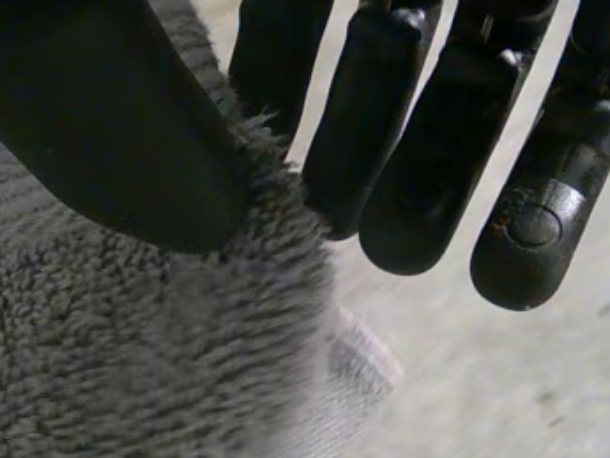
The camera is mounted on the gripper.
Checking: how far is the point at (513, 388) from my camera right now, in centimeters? 60.1cm
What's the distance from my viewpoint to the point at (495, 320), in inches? 24.6in
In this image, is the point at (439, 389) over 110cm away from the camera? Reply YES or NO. NO
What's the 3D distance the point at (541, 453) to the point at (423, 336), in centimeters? 14.3cm
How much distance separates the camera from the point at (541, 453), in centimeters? 58.5cm
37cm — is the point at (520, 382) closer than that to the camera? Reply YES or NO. NO
